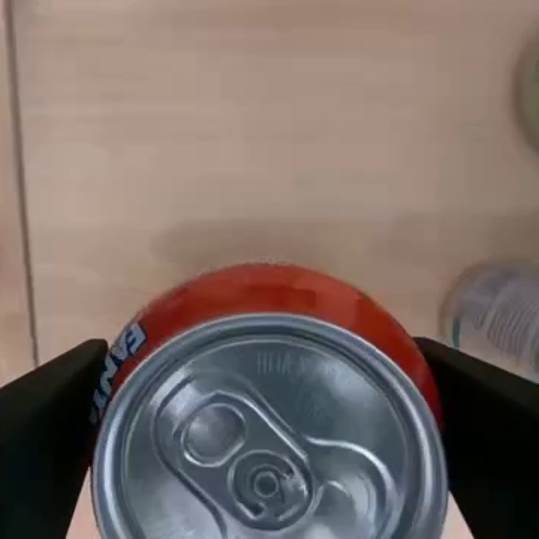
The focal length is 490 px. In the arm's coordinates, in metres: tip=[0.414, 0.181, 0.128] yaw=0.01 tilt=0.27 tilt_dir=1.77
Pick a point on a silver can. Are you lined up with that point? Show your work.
Silver can: at (268, 439)
Going straight down, the gripper lands at: (263, 355)
Error right in the picture: about 0.000 m
Error up in the picture: about -0.008 m
Picture right, in the arm's axes = (cos(yaw), sin(yaw)) = (cos(0.01), sin(0.01)) = (1.000, 0.010)
Picture up, in the arm's axes = (-sin(yaw), cos(yaw)) = (-0.010, 1.000)
Move = error right * picture right + error up * picture up = 0.000 * (1.000, 0.010) + (-0.008) * (-0.010, 1.000) = (0.000, -0.008) m
Target = tip + move = (0.414, 0.181) + (0.000, -0.008) = (0.414, 0.173) m
Length of the move = sqrt(0.000^2 + (-0.008)^2) = 0.008 m
Lined up (within 0.02 m)? 0.008 < 0.02, so yes
